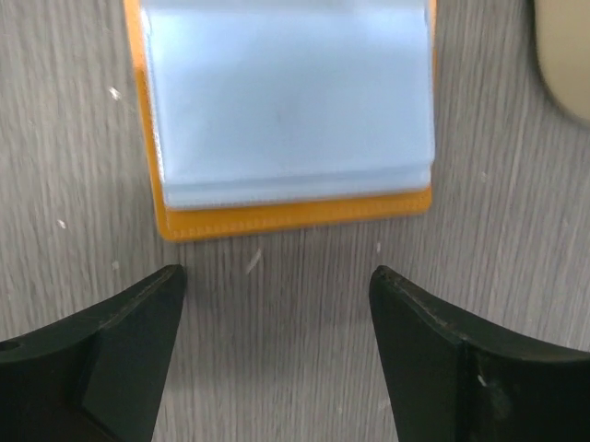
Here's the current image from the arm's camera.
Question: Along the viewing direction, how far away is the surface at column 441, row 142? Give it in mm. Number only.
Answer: 157

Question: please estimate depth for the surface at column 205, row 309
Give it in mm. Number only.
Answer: 156

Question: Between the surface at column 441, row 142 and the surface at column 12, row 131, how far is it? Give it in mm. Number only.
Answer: 152

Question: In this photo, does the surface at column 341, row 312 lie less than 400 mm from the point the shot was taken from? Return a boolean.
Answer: True

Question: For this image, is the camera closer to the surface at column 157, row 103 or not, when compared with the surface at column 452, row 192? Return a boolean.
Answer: True

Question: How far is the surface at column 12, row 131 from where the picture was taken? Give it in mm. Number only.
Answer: 127

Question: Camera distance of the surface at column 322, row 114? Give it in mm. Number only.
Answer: 134

